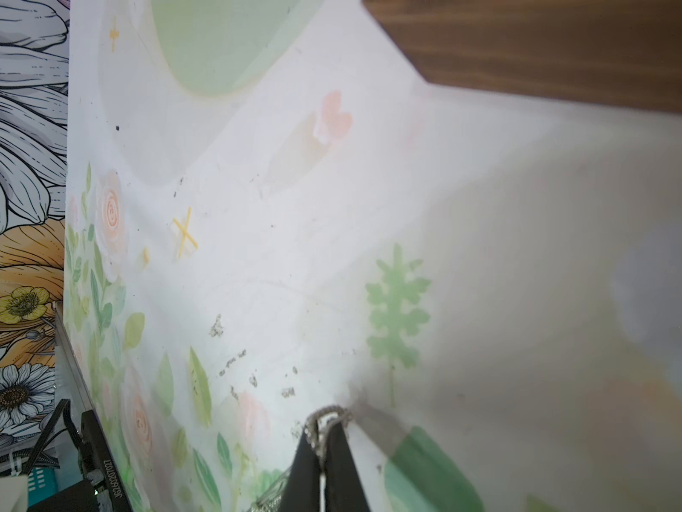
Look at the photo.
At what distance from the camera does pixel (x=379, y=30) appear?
Somewhere near 9.3 cm.
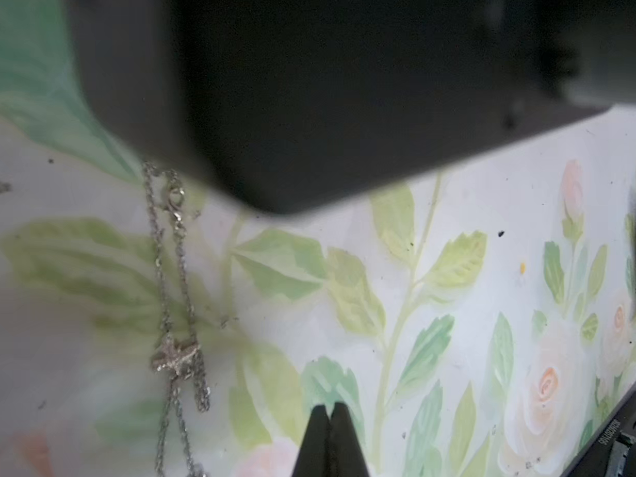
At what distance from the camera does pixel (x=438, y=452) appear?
Somewhere near 18.4 cm.
